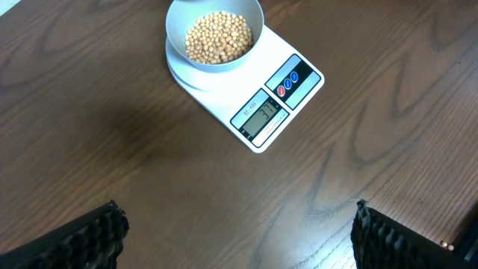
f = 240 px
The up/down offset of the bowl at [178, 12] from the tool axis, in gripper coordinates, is 7.7 cm up.
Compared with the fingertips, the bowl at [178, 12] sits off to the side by 8.1 cm to the left.
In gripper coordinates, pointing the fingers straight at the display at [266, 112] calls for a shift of 3.6 cm to the right and 4.9 cm down.
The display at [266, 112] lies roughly 25.6 cm from the fingertips.
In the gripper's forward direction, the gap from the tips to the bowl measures 27.7 cm.
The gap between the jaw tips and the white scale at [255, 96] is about 26.2 cm.
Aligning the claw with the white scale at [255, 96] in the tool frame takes 2.0 cm to the right and 3.0 cm down.
